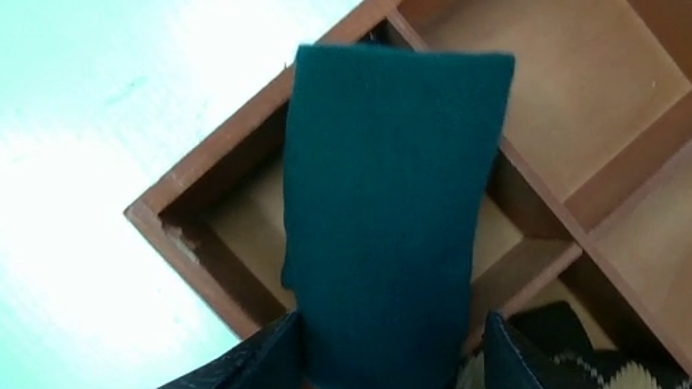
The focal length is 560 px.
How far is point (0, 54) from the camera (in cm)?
17.9
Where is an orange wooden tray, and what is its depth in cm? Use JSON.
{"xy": [229, 156], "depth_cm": 14.8}
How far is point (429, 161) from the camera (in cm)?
12.9
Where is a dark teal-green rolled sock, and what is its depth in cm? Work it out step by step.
Location: (393, 220)
Endpoints: (283, 209), (473, 239)
Apparent span = √((473 − 283)² + (239 − 209)²) = 192 px
Actual span ≈ 4.7 cm
Distance = focal length × actual span ÷ apparent span = 560 × 4.7 ÷ 192 = 13.7 cm
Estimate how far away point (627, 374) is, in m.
0.156
